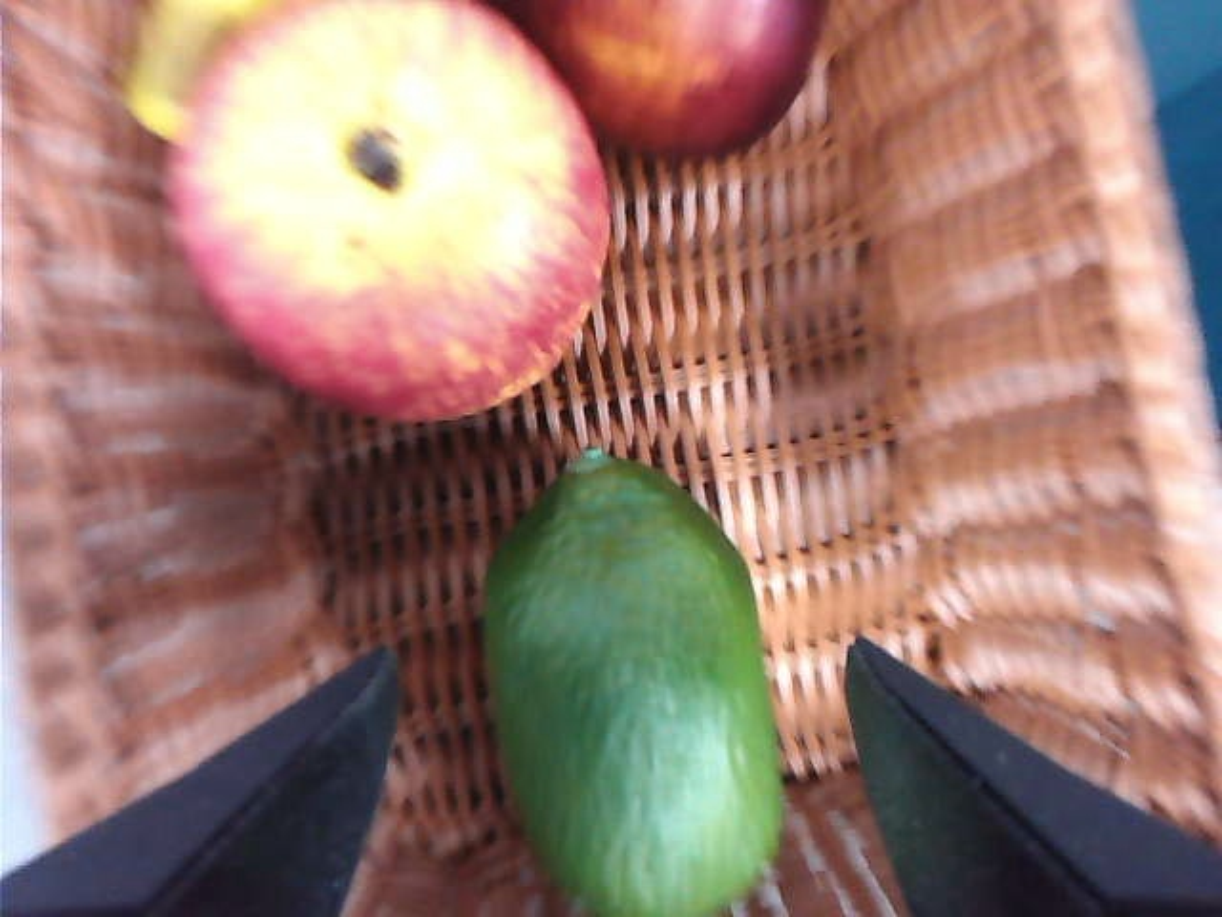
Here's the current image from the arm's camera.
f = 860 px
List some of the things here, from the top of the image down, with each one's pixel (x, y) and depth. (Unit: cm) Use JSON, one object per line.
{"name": "yellow fruit", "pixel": [176, 39], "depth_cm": 15.5}
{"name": "red and yellow apple", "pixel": [671, 77], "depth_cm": 14.9}
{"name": "red and yellow apple", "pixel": [400, 207], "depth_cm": 12.7}
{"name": "brown wicker basket", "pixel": [925, 350], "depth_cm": 18.9}
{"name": "green avocado", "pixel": [631, 692], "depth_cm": 13.8}

